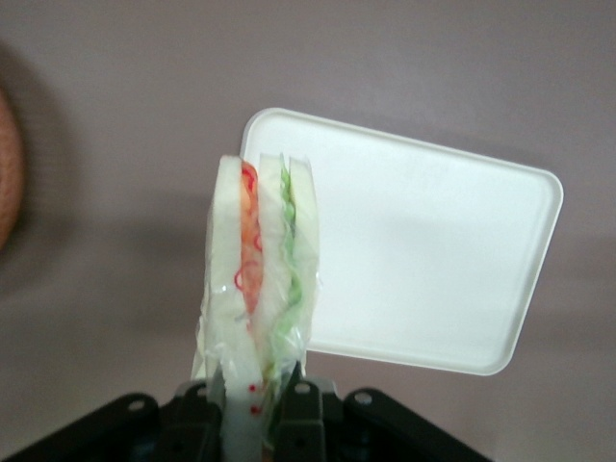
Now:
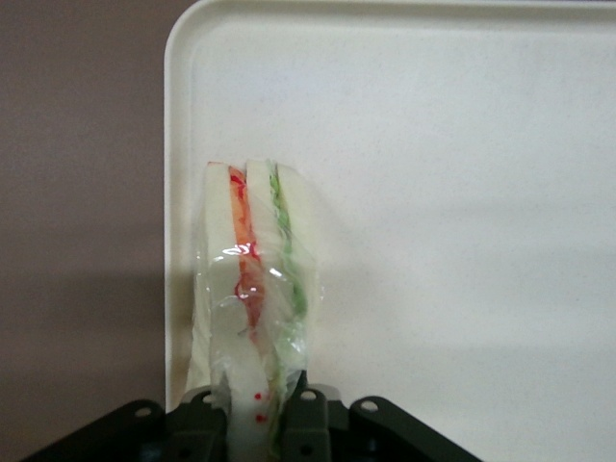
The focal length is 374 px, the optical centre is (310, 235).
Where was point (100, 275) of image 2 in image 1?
[192, 227]
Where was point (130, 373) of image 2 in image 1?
[199, 277]
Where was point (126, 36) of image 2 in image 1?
[225, 113]
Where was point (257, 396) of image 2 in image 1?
moved
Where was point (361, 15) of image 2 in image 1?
[340, 127]
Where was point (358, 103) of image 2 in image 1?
[332, 167]
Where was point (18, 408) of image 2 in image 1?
[140, 286]
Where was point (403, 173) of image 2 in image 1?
[347, 203]
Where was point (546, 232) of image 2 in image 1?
[406, 240]
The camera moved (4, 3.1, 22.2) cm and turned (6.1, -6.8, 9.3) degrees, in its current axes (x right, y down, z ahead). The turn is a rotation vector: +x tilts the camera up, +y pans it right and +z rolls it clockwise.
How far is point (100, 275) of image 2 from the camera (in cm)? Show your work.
In image 1: (192, 227)
Lens distortion: small
With the camera's turn undone = (192, 227) rotated by (-6.1, 6.8, -9.3) degrees = (242, 282)
Parallax in x = 242 - 100 = 142 px
Pixels from centre = 242 - 310 = -68 px
Depth = (focal length * move right - pixels from centre * move ahead) / parallax = (374 * 4 - (-68) * 22.2) / 142 = (1496 - (-1509.6)) / 142 = 3005.6 / 142 = 21.2 cm
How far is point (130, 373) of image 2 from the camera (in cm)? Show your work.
In image 1: (199, 277)
Lens distortion: small
With the camera's turn undone = (199, 277) rotated by (-6.1, 6.8, -9.3) degrees = (255, 330)
Parallax in x = 255 - 130 = 125 px
Pixels from centre = 255 - 310 = -55 px
Depth = (focal length * move right - pixels from centre * move ahead) / parallax = (374 * 4 - (-55) * 22.2) / 125 = (1496 - (-1221)) / 125 = 2717 / 125 = 21.7 cm
